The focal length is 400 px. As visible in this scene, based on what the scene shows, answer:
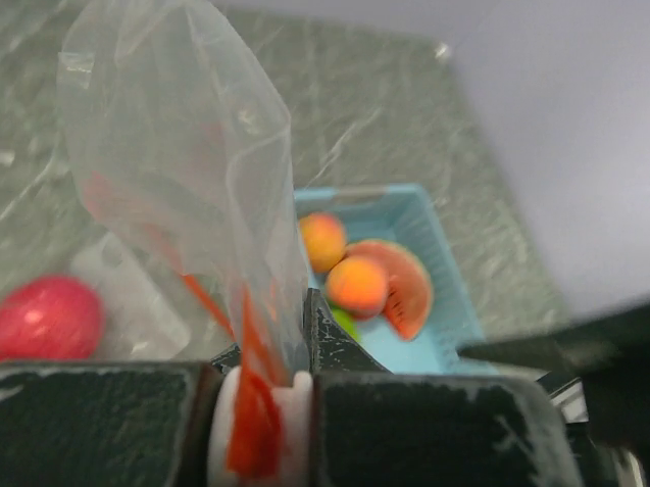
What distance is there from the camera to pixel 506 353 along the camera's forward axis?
0.20 m

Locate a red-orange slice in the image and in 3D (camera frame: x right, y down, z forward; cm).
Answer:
(408, 293), at (10.8, 6.4, 51.5)

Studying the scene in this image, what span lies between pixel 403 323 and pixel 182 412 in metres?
0.51

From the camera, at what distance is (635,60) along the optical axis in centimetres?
62.9

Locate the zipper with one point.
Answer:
[253,407]

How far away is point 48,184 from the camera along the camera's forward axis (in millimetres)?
411

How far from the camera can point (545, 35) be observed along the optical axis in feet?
2.41

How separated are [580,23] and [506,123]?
19.9 cm

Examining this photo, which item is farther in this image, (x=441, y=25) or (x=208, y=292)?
(x=441, y=25)

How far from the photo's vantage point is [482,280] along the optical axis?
654mm

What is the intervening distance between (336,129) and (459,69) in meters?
0.45

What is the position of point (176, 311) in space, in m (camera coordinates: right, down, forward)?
(-0.157, 0.072, 0.419)

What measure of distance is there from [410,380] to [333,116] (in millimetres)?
645

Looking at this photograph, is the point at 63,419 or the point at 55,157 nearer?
the point at 63,419

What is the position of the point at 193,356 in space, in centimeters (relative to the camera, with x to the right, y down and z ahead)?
(-13.6, 11.7, 41.0)

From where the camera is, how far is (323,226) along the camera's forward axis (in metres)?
0.46

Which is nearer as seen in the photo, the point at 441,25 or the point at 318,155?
the point at 318,155

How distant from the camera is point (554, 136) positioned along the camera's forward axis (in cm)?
74.4

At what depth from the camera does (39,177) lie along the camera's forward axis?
41.0 centimetres
